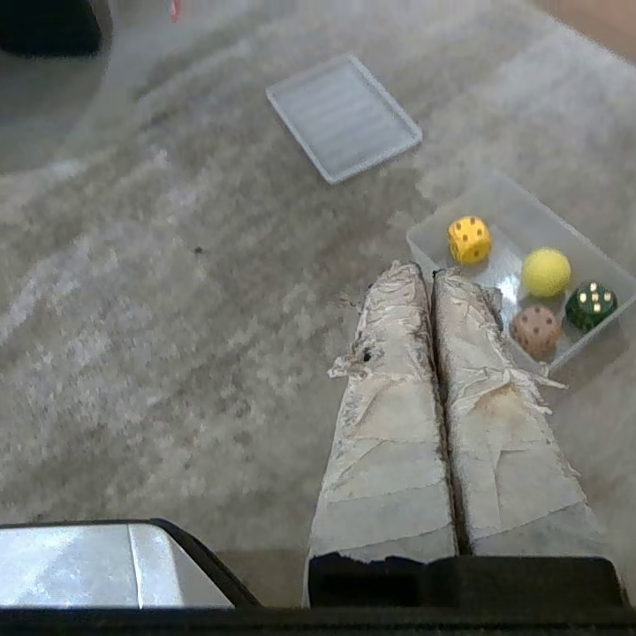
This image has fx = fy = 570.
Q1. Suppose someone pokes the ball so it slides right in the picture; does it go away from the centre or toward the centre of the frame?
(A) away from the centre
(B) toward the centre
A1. (A) away from the centre

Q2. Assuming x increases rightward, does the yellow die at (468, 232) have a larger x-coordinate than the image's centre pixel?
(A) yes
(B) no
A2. (A) yes

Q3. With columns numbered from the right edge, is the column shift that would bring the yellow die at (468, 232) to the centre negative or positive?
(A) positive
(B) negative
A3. (A) positive

